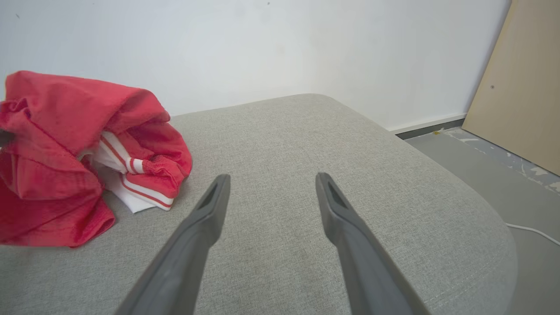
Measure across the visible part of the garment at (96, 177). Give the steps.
Actual size: about 15.9 cm
Edge pixels: (96, 80), (96, 236)
Size in pixels = 236 - 80 = 156 px
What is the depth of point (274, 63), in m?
0.641
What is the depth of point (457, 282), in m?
0.181
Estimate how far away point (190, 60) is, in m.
0.576
